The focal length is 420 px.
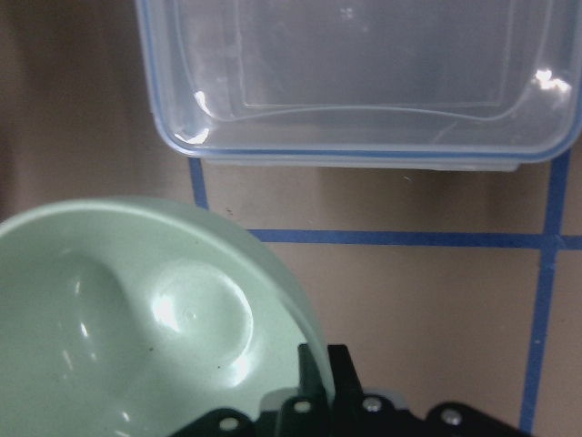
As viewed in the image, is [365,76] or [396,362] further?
[396,362]

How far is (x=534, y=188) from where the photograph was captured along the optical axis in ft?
0.861

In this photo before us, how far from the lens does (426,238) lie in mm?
287

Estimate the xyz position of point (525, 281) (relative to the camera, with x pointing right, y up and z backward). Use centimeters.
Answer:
(15.6, -4.1, -28.2)

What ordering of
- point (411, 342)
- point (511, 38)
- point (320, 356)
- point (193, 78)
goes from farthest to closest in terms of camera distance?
point (411, 342) > point (193, 78) > point (511, 38) > point (320, 356)

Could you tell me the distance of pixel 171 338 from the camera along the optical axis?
0.623 feet

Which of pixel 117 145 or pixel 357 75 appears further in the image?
pixel 117 145

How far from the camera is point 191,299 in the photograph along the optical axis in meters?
0.185

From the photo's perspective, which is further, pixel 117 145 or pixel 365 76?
pixel 117 145

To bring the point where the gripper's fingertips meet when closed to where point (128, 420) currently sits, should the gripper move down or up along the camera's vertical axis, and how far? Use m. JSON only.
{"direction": "down", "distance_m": 0.029}

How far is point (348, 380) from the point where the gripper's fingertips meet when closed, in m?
0.032

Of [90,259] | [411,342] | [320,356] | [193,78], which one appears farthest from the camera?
[411,342]

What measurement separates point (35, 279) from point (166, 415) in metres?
0.081

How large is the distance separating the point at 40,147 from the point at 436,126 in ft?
0.971

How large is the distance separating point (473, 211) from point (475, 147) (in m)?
0.096

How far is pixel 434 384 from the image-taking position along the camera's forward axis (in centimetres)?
32.1

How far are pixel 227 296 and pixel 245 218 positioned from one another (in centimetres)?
13.4

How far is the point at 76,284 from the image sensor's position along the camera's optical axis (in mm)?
170

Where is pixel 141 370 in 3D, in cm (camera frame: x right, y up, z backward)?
(-6.7, -6.7, -18.7)

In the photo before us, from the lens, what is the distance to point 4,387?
157 mm

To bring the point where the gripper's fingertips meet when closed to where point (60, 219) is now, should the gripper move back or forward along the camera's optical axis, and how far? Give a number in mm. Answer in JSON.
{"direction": "back", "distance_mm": 21}

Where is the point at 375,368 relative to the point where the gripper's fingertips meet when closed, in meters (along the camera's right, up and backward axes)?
(0.052, -0.057, -0.166)

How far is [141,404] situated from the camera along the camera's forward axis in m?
0.185

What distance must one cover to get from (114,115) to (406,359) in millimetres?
283

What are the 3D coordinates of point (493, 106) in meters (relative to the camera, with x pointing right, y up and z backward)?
(0.121, 0.068, -0.253)

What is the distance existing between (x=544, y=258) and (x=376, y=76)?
16.0cm

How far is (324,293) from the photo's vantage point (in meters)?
0.316
